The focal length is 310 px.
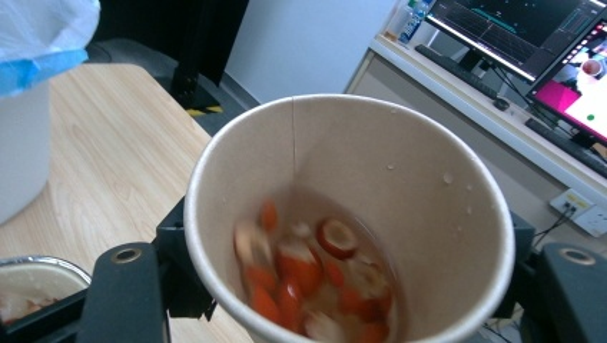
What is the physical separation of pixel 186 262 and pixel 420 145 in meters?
0.072

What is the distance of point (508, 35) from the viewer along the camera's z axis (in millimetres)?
1413

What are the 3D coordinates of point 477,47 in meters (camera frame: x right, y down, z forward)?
(0.845, -0.598, 1.495)

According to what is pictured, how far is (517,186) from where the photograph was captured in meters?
1.176

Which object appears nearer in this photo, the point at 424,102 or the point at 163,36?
the point at 424,102

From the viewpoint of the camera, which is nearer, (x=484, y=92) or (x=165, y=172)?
(x=165, y=172)

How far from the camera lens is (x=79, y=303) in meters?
0.063

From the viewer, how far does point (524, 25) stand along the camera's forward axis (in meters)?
1.373

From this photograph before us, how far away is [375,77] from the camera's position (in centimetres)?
140.9

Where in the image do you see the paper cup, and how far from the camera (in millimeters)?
(400, 186), 106 millimeters

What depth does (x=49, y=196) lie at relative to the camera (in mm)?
351

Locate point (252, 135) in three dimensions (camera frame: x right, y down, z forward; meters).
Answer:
(-0.015, -0.011, 0.093)

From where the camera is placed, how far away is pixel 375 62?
1.390 m

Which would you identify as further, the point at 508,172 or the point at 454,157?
the point at 508,172

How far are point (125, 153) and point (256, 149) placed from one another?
423 mm

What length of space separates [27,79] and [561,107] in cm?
174.0

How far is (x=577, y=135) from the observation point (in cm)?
134.9

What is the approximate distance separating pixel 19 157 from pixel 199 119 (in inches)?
54.18
